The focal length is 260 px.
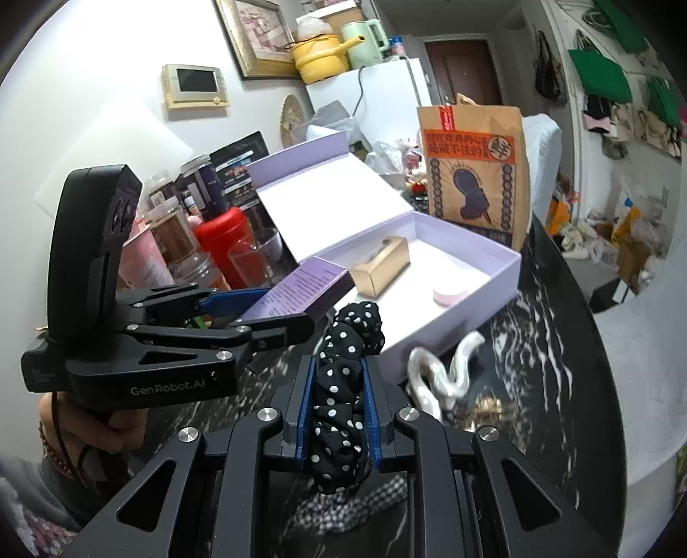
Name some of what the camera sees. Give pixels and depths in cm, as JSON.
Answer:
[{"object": "gold clip", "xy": [490, 406], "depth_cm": 17.5}, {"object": "black polka-dot scrunchie", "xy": [344, 386], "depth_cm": 10.4}]

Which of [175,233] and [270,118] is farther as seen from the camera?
[270,118]

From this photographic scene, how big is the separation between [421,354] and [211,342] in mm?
173

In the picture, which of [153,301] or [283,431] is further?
[153,301]

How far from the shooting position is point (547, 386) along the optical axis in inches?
7.40

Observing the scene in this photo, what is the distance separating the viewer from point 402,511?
6.01 inches

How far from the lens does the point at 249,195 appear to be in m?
0.498

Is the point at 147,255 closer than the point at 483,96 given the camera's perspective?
Yes

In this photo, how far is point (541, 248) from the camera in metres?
0.346

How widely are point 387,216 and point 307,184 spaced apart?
171 mm

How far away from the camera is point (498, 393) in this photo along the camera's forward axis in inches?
8.13

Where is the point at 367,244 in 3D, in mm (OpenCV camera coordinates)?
(47, -80, 425)

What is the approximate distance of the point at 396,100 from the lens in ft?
2.795

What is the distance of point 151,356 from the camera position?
9.0 cm

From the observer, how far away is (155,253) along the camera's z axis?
319mm

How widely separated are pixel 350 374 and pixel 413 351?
12.7 cm

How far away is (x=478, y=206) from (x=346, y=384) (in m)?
0.346

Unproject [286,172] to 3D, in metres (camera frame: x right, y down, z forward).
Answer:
(-0.106, -0.247, 0.494)
